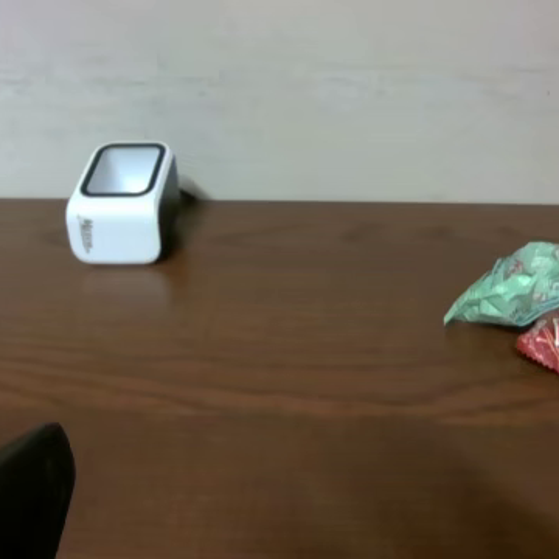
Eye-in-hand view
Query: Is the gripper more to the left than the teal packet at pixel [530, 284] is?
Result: Yes.
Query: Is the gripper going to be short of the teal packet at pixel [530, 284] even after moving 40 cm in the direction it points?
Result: No.
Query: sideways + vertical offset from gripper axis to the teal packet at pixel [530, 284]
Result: 15.8 cm to the right and 8.8 cm down.
